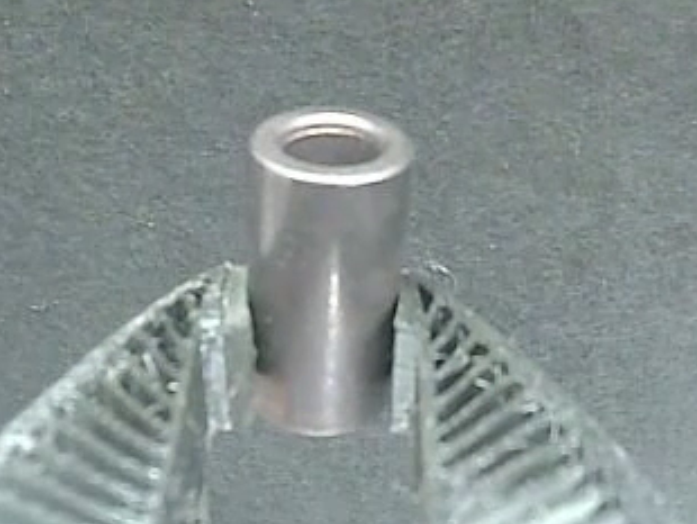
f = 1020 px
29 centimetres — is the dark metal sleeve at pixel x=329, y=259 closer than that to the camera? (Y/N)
Y
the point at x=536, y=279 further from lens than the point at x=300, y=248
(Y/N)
Y
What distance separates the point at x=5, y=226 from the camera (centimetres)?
23.7 centimetres
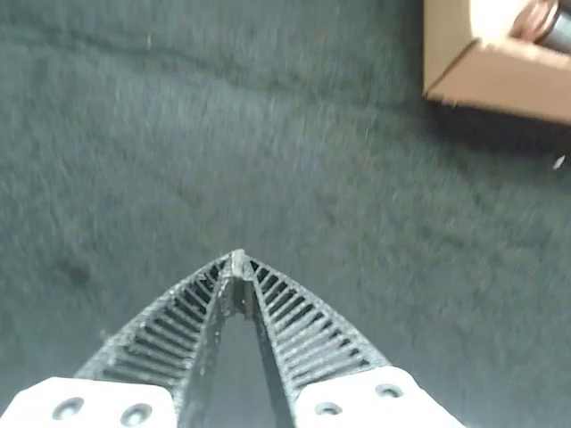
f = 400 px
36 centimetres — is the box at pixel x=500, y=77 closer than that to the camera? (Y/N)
Y
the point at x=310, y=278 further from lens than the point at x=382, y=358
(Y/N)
Y
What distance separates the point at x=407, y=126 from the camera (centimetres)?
18.5 centimetres
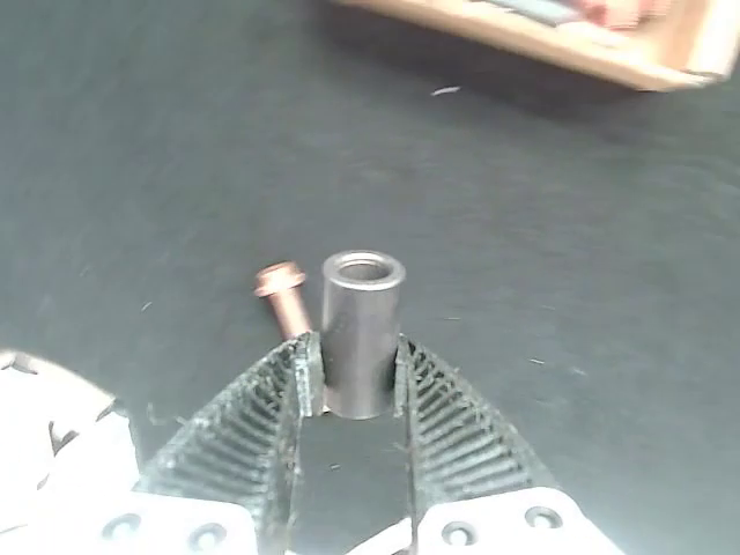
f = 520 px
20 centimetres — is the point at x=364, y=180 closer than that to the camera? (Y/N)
N
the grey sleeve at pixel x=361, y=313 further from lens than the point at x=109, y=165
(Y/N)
N
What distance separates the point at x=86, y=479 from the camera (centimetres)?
28.7 centimetres
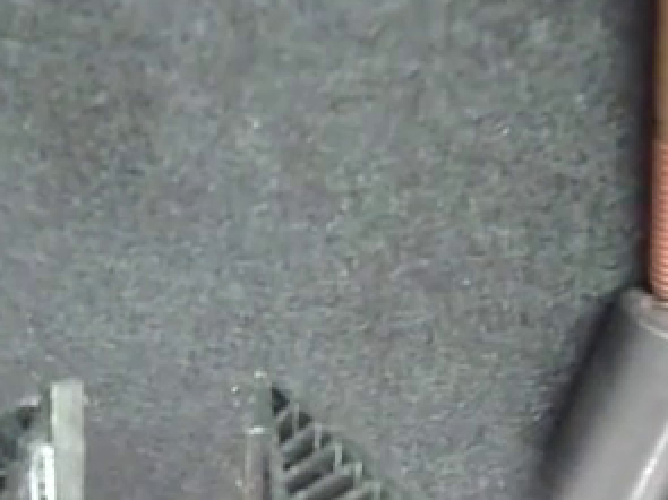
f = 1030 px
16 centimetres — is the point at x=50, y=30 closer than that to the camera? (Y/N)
Y
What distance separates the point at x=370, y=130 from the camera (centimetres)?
13.0 centimetres
